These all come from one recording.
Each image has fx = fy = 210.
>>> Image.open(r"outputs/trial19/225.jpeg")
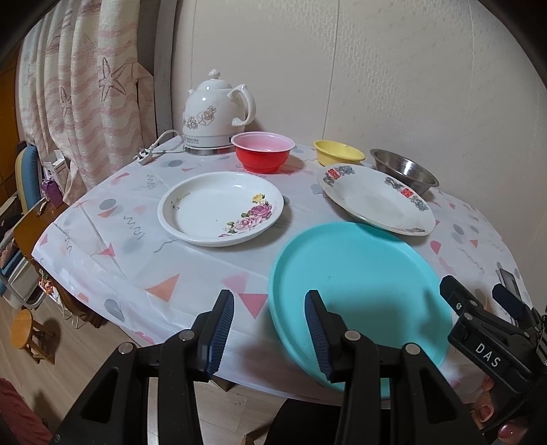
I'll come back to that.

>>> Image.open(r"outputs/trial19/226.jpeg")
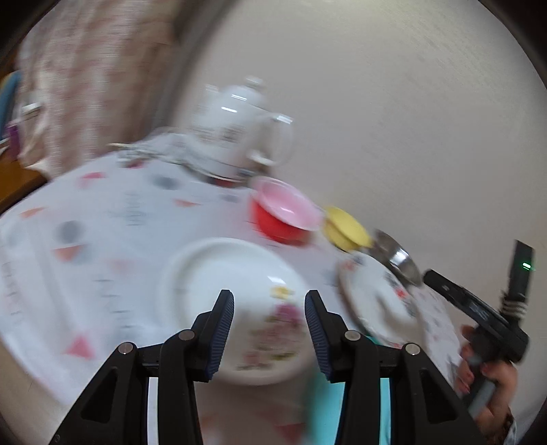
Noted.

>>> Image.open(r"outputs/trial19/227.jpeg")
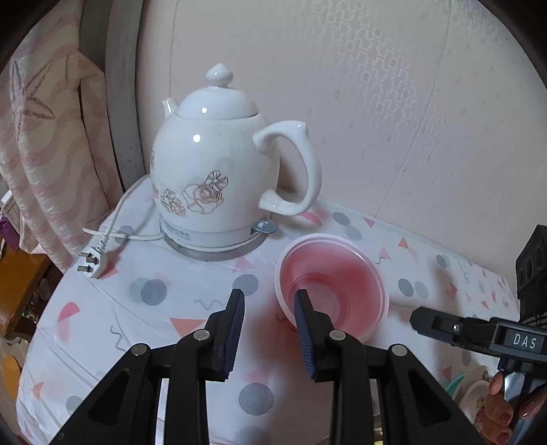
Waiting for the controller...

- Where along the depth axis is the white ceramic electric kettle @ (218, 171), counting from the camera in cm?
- 16.6 cm
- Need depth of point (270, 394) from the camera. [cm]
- 14.5 cm
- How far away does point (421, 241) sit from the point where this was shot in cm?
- 33.1 cm
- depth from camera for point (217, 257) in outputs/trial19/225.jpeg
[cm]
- 21.1 cm
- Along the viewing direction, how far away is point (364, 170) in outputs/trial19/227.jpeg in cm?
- 29.8 cm
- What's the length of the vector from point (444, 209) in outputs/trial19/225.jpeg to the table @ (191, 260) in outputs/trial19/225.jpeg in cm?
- 51.8 cm
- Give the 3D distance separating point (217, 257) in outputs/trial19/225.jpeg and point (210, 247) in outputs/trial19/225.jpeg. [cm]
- 1.7 cm
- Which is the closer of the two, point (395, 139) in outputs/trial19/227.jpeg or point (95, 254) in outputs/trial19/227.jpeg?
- Point (95, 254) in outputs/trial19/227.jpeg
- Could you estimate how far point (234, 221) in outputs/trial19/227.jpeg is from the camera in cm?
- 20.4 cm
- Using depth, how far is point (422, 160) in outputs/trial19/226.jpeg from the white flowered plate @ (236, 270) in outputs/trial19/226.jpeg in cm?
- 48.7 cm
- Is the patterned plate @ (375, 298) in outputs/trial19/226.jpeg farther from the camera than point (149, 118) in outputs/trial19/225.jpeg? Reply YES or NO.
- NO
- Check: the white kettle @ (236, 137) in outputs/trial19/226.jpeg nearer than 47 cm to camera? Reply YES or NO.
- YES
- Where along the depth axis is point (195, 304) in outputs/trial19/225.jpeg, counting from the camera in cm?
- 16.9 cm
